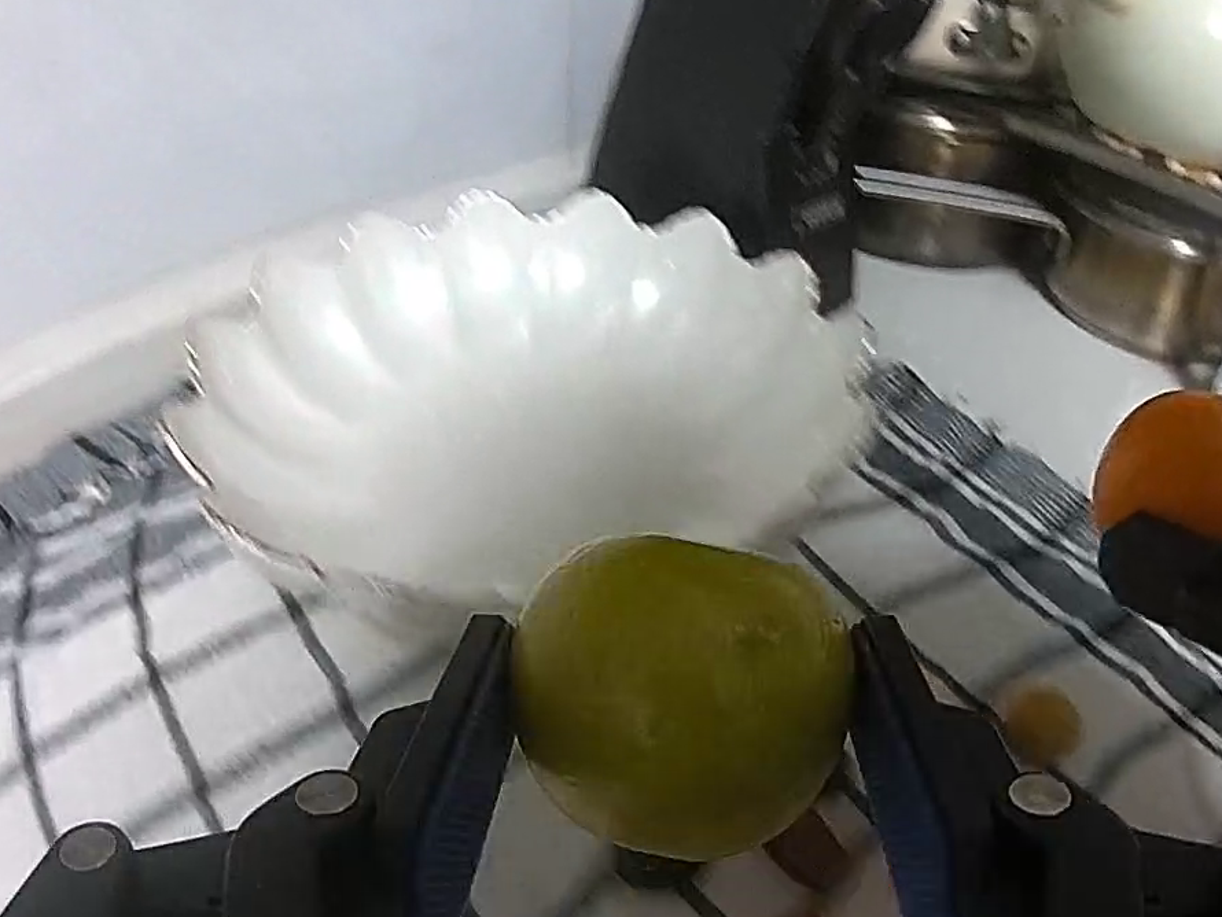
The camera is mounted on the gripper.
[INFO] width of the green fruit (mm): 42
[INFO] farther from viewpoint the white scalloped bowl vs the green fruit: white scalloped bowl
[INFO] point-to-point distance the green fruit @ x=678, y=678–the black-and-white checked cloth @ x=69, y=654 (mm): 298
